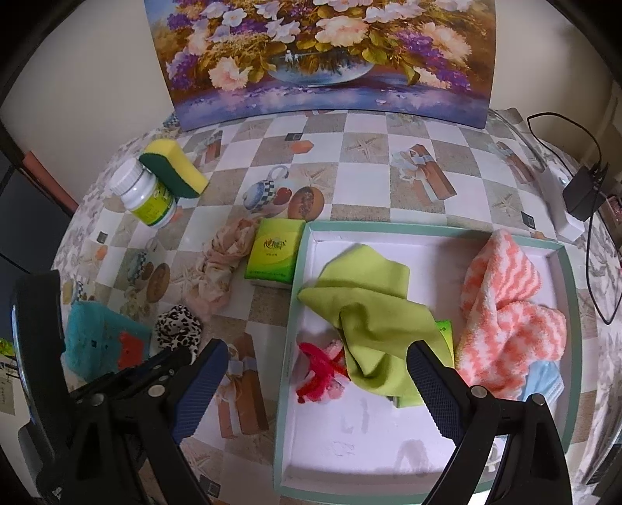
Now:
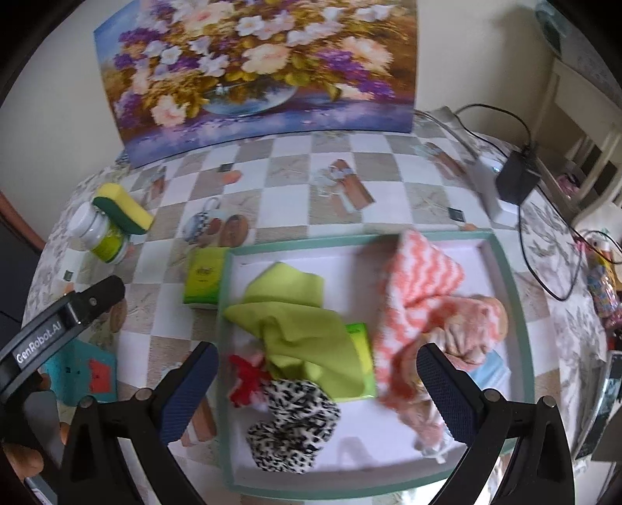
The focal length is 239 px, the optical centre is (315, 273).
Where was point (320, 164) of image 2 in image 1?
[399, 146]
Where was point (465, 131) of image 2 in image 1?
[532, 136]
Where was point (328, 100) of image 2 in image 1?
[404, 82]
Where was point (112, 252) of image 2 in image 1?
[156, 215]
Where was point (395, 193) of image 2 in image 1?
[475, 189]
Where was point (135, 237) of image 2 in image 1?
[184, 200]
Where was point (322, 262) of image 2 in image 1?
[407, 250]
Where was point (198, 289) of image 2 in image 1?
[264, 264]
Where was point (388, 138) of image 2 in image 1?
[462, 131]
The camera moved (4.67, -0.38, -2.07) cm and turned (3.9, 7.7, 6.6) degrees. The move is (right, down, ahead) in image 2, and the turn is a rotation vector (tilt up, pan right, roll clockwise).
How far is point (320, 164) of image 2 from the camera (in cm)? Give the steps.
Same point in image 1: (399, 146)
Lens distortion: too large to triangulate
Estimated depth ~ 31.2 cm
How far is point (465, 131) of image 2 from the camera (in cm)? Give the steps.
Same point in image 1: (532, 136)
Lens distortion: too large to triangulate
Estimated depth ~ 33.2 cm
